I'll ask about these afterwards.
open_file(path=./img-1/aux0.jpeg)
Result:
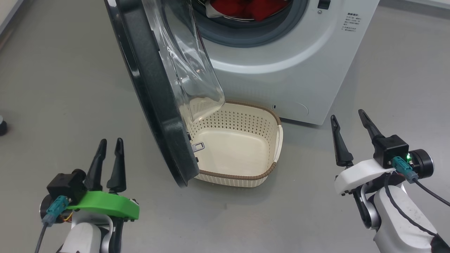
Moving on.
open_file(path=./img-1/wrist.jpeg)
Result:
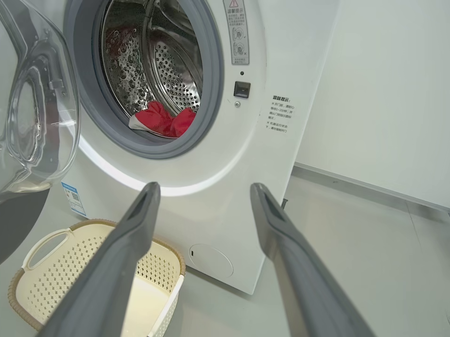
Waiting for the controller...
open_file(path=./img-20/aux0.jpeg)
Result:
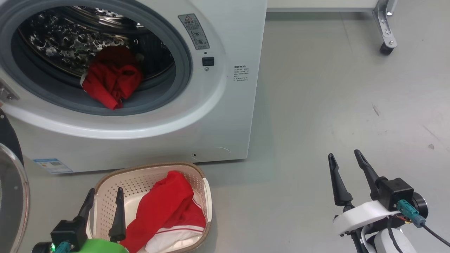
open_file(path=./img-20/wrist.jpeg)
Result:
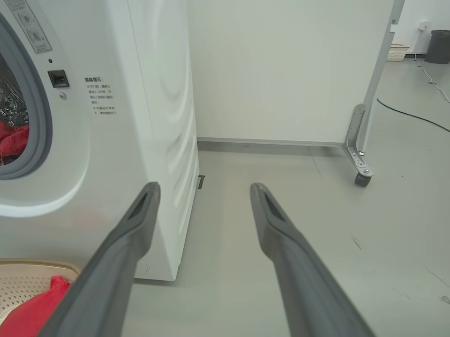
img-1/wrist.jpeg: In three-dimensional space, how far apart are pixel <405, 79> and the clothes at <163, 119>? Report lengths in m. 0.691 metres
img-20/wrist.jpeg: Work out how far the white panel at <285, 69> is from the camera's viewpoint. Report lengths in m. 0.759 metres
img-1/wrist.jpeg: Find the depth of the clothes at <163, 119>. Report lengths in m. 0.488 metres
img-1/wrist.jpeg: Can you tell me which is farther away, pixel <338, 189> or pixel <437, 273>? pixel <338, 189>
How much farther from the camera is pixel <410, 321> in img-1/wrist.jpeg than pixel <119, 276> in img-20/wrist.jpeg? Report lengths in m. 0.480 metres
